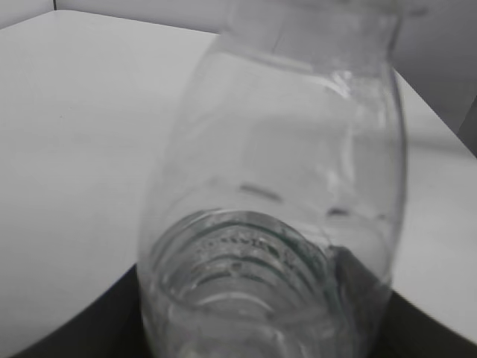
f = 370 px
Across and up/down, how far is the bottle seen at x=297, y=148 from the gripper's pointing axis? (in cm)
4.9 cm to the right; 2.7 cm down.
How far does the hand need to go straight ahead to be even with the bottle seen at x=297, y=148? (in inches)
8.5 in.
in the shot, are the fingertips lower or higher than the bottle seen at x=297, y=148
Lower.
